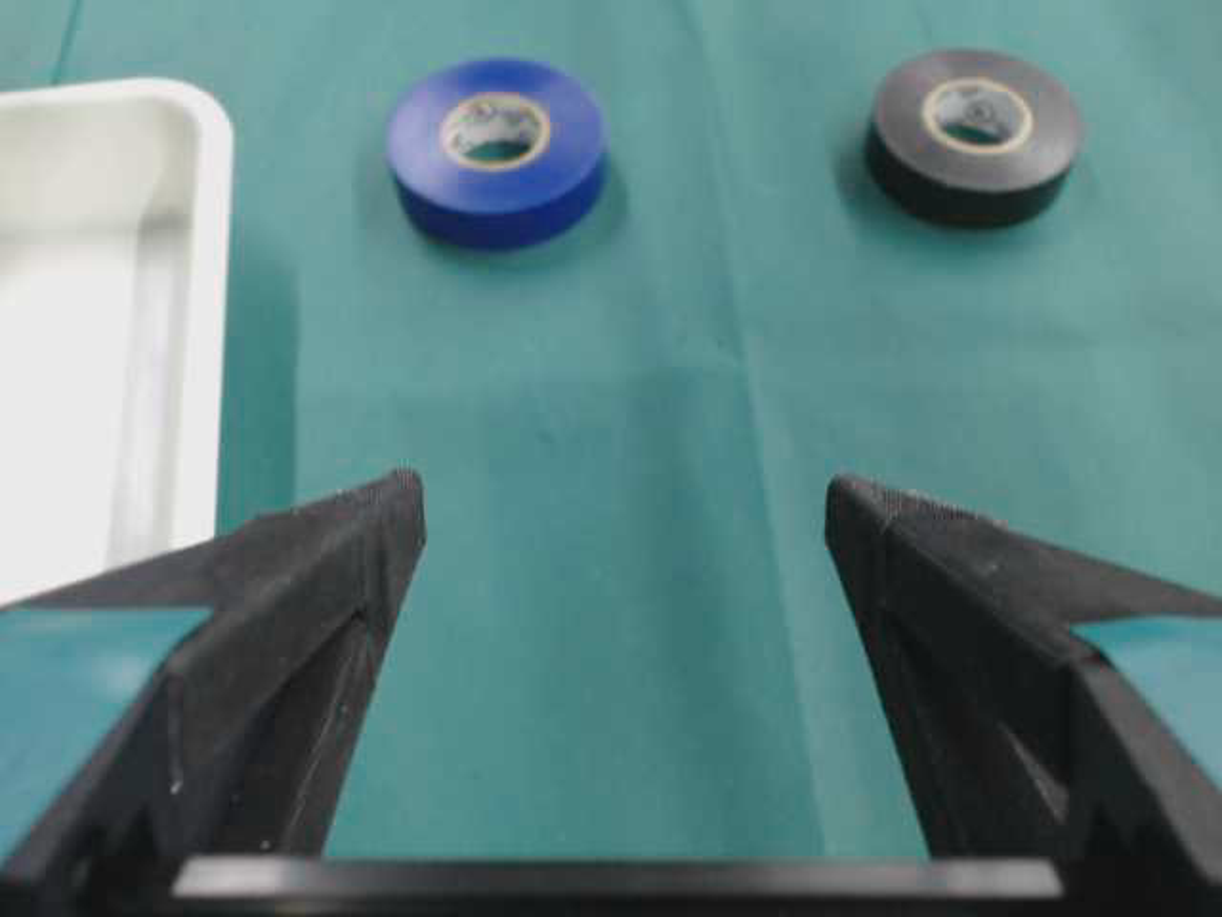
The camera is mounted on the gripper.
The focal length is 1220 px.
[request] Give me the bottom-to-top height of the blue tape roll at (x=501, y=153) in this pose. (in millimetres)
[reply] ~19 millimetres
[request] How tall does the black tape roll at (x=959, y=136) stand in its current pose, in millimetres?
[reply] ~20 millimetres
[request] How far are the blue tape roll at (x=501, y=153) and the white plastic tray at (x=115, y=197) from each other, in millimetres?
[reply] ~134 millimetres
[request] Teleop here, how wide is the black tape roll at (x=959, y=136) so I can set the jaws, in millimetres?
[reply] ~69 millimetres
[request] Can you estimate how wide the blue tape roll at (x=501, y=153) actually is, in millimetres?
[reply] ~73 millimetres
